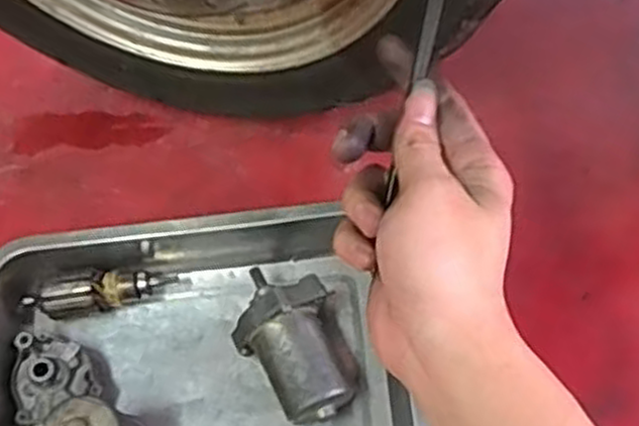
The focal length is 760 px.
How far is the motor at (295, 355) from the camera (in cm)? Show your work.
Endpoints: (258, 267), (316, 422)
Actual span ≈ 11.9 cm
Span in the image = √((316 - 258)² + (422 - 267)²) = 165 px
Distance = focal length · actual span / span in the image = 760 · 11.9 / 165 = 54.8 cm
